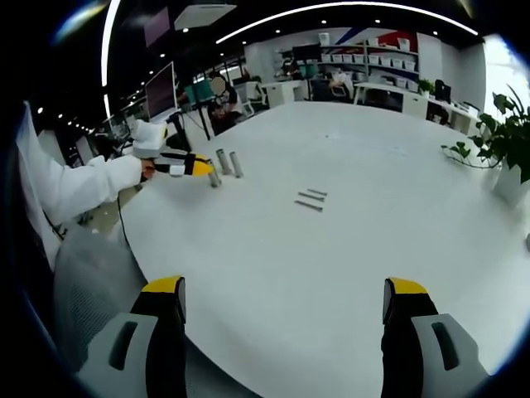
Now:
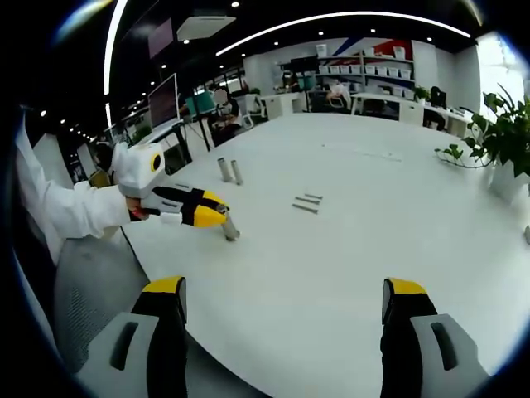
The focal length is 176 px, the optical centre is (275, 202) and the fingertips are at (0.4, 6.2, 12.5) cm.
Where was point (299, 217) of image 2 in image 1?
[302, 214]
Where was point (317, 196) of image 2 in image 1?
[321, 192]
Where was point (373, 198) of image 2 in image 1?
[378, 196]
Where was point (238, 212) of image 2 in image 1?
[237, 207]
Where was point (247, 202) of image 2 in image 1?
[247, 197]
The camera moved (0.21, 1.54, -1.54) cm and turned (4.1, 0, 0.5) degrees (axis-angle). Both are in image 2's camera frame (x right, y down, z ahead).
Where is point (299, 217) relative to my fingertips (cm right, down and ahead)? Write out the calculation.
Match in image 1: (302, 214)
Lens distortion: small
Corrected for the turn = (302, 214) rotated by (-4.1, 0, -0.5) degrees = (302, 226)
Shift in y = 226 - 217 = 9 px, too small to triangulate
Estimated depth: about 30.4 cm
Right of the camera: about 4.3 cm
Down from the camera: about 2.6 cm
From the fingertips = (right, down, depth) - fingertips = (4.3, 2.6, 30.4) - (0.4, 6.2, 12.5) = (3.9, -3.6, 17.9) cm
Would closing now pinch that exact spot? no
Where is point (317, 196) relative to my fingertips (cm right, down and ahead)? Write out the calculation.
Match in image 1: (321, 192)
Lens distortion: small
Corrected for the turn = (321, 192) rotated by (-4.1, 0, -0.5) degrees = (321, 204)
Shift in y = 204 - 196 = 8 px, too small to triangulate
Estimated depth: about 34.3 cm
Right of the camera: about 8.4 cm
Down from the camera: about -1.3 cm
From the fingertips = (right, down, depth) - fingertips = (8.4, -1.3, 34.3) - (0.4, 6.2, 12.5) = (8.0, -7.5, 21.8) cm
Would closing now pinch that exact spot? no
